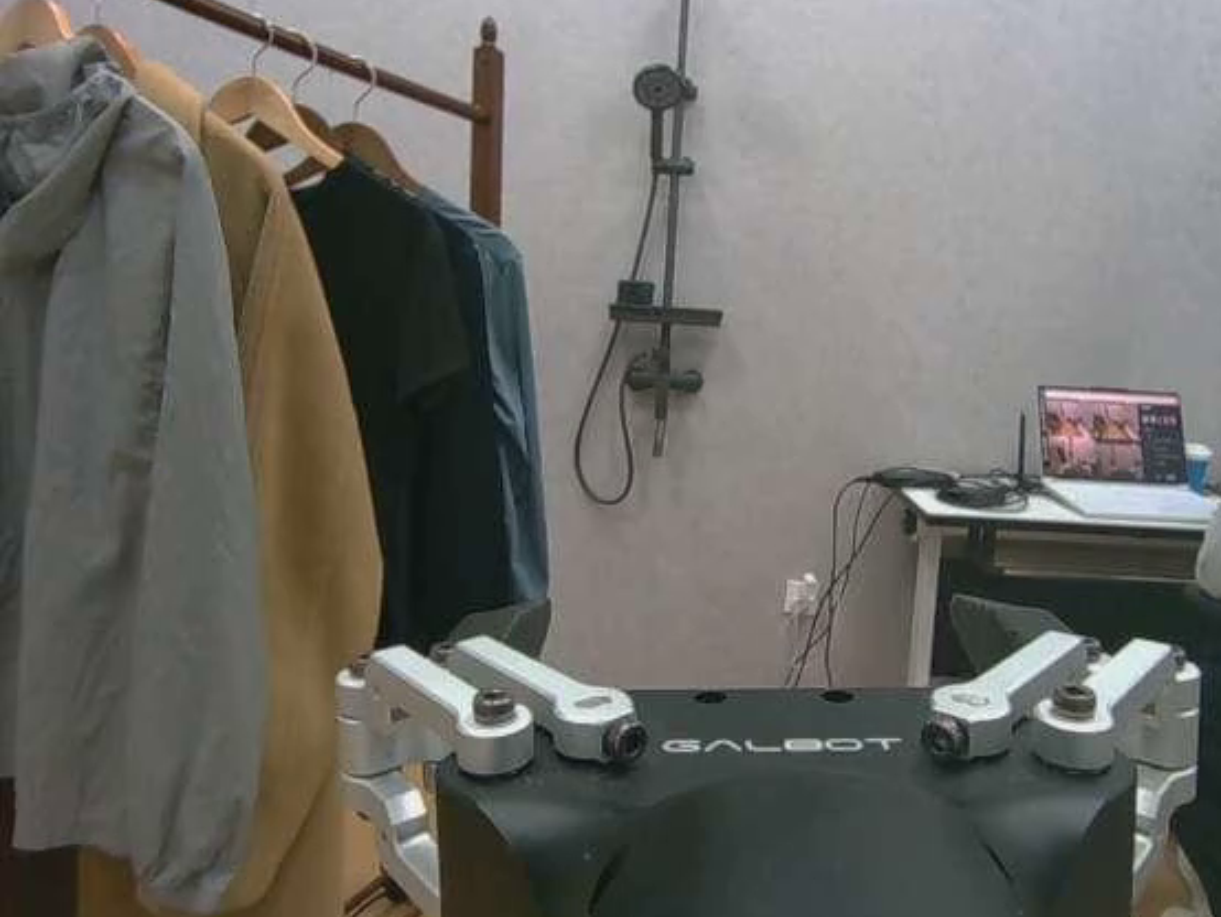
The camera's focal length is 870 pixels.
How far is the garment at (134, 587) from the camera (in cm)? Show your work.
True span ≈ 62.2 cm
Edges: (134, 95), (134, 869)
Apparent span = 869 - 95 = 774 px
Distance = focal length * true span / apparent span = 870 * 62.2 / 774 = 69.9 cm
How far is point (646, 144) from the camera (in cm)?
219.3
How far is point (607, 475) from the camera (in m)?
2.279
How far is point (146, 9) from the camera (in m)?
2.133
